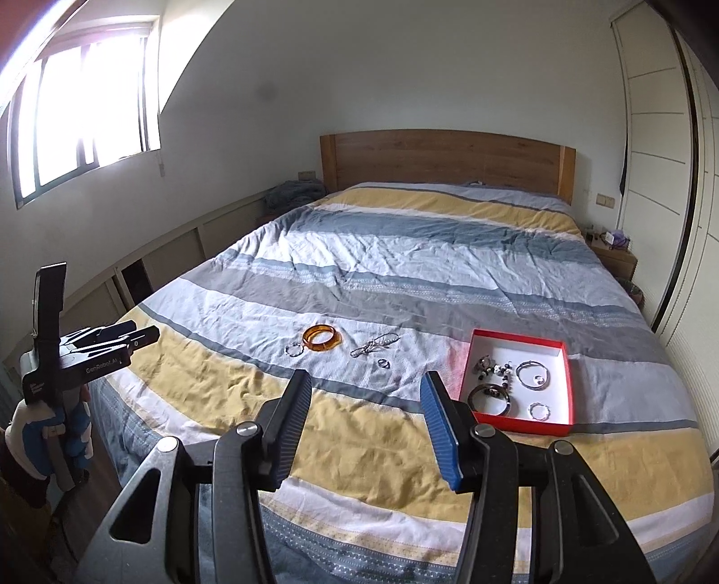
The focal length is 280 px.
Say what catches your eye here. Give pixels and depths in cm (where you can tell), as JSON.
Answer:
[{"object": "small silver bracelet", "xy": [293, 349]}, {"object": "amber bangle", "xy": [321, 337]}, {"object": "small ring", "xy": [383, 363]}, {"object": "red tray", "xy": [566, 387], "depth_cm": 39.0}, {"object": "window", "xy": [85, 112]}, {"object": "wooden headboard", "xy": [444, 157], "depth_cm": 162.3}]

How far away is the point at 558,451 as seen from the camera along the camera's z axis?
2.53 inches

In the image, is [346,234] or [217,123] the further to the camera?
[217,123]

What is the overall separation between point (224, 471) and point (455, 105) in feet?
6.772

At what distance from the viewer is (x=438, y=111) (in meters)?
1.495

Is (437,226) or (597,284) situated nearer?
(597,284)

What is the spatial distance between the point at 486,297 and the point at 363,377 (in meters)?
0.417

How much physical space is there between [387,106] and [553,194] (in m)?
1.293

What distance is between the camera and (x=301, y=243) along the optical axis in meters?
1.126

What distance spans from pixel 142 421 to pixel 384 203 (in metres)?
1.495

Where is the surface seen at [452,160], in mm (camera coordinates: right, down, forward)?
(579, -982, 1615)

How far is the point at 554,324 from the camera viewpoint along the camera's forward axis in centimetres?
57.3

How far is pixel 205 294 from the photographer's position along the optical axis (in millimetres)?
772

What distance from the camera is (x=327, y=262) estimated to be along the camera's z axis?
92.7 cm

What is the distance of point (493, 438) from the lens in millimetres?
75

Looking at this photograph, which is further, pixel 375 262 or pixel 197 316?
pixel 375 262

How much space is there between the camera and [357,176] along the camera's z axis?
191.1 centimetres

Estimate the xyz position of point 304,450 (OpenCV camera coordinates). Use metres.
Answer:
(-0.094, 0.219, 0.372)
